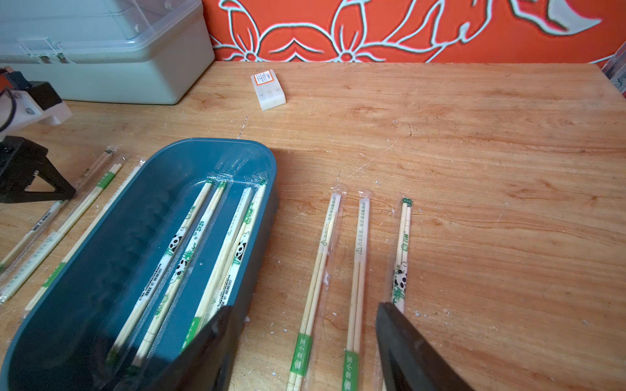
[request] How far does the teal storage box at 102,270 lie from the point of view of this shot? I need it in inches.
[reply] 8.5 in
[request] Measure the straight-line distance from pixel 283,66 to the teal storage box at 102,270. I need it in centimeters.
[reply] 45.7 cm
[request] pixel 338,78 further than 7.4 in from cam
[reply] yes
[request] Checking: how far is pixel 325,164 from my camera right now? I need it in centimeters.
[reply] 31.3 cm
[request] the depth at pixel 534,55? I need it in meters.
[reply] 0.393 m
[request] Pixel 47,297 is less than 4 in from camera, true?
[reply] no
